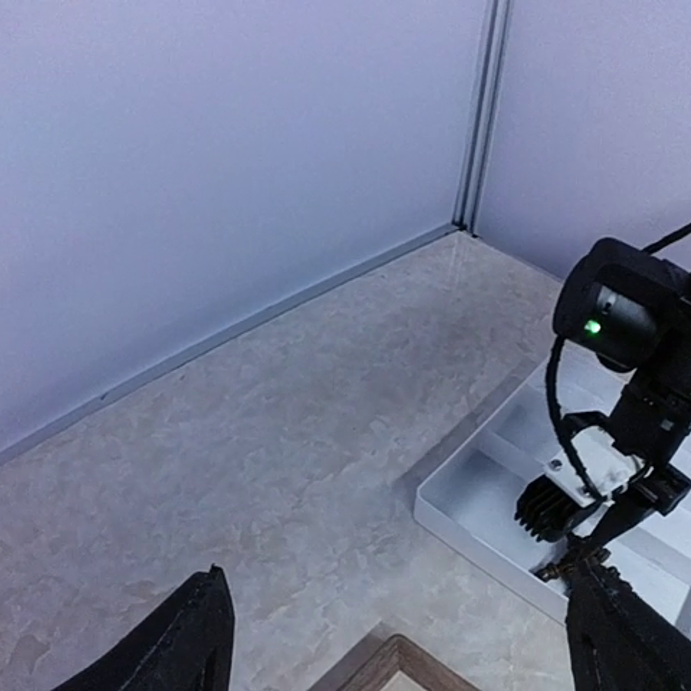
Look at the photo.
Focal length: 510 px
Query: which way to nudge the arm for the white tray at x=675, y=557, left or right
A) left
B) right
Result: B
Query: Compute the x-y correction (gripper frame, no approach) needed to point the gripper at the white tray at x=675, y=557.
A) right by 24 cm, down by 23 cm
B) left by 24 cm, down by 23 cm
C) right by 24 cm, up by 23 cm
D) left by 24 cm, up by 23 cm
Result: A
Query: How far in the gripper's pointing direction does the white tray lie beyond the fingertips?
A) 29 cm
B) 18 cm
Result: B
